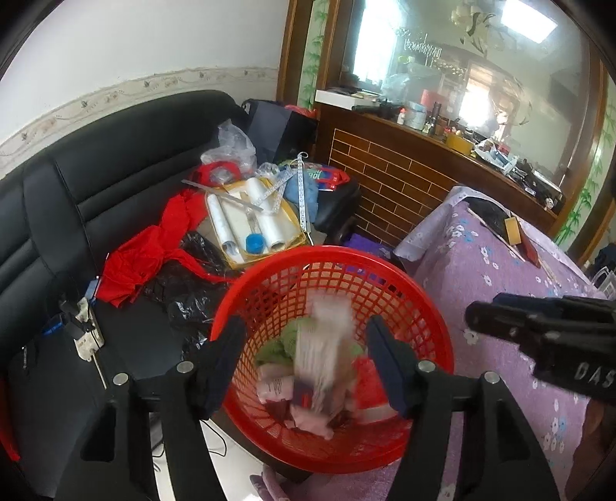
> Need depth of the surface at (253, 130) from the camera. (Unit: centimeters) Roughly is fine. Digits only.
89
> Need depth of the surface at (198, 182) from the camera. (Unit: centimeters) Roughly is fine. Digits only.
79
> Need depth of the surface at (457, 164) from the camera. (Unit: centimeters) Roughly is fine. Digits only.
71
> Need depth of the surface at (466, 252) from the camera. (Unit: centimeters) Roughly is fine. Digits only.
34
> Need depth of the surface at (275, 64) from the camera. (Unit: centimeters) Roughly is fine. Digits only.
114
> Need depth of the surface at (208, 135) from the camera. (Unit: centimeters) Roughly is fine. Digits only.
83
